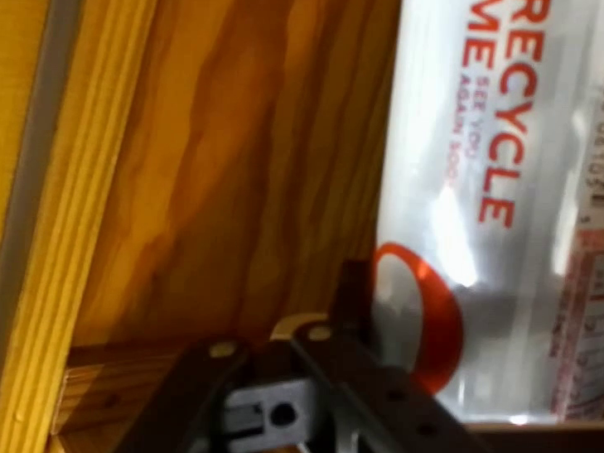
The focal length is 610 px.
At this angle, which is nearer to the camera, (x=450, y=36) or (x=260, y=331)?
(x=450, y=36)

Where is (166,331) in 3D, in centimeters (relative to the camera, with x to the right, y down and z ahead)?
(-7.5, 5.9, 35.2)

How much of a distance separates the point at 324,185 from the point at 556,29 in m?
0.281

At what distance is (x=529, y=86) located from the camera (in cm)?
10.7

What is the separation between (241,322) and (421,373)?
265 millimetres

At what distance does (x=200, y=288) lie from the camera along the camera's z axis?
1.161 ft

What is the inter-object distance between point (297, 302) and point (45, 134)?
206mm

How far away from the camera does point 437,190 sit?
4.69 inches

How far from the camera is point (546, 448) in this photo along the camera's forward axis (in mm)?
90

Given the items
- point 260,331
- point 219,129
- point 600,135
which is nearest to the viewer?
point 600,135

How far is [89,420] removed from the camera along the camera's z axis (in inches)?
12.86

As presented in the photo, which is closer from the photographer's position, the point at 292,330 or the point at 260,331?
the point at 292,330

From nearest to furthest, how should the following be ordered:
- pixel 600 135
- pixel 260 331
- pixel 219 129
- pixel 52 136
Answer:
pixel 600 135 → pixel 52 136 → pixel 219 129 → pixel 260 331

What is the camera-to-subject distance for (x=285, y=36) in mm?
315

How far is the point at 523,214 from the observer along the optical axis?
113mm

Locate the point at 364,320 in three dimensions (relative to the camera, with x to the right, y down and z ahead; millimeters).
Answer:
(14, 22, 139)

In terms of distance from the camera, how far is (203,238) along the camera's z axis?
34.2cm

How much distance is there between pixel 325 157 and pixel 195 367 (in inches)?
10.64

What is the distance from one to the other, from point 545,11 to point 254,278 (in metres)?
0.291

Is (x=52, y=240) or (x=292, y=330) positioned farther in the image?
(x=52, y=240)

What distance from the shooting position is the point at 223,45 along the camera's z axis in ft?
0.967

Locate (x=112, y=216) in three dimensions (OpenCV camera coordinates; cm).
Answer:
(-8.9, -0.5, 29.7)
